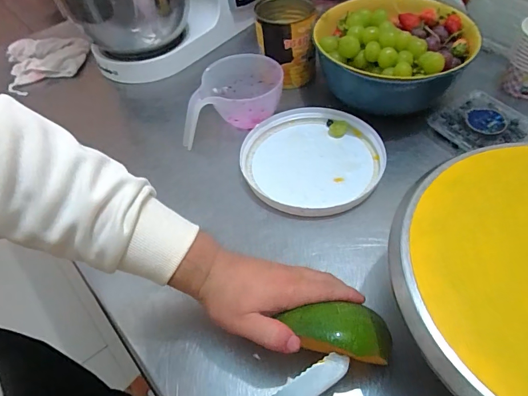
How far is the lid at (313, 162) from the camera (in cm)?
53.9
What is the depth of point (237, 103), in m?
0.55
